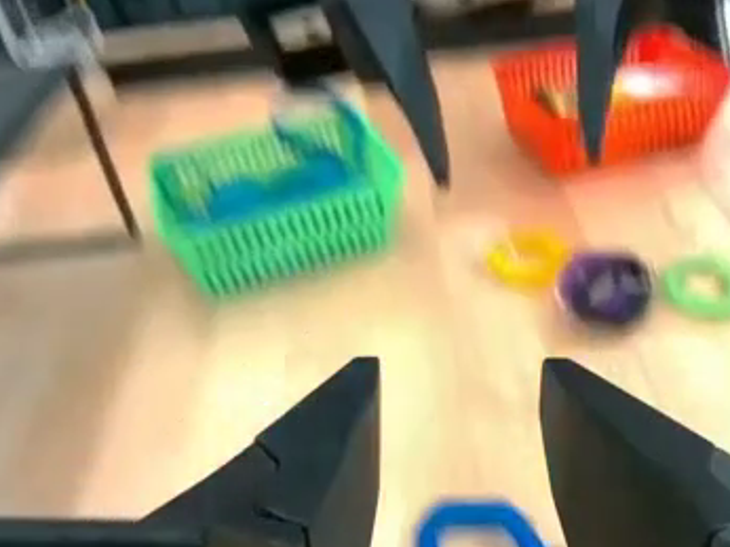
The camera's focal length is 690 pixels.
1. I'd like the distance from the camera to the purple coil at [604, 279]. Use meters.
0.409
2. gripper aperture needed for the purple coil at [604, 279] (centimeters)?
5.2
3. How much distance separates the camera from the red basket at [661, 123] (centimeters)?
52.5
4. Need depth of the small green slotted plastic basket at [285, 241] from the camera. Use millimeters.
444
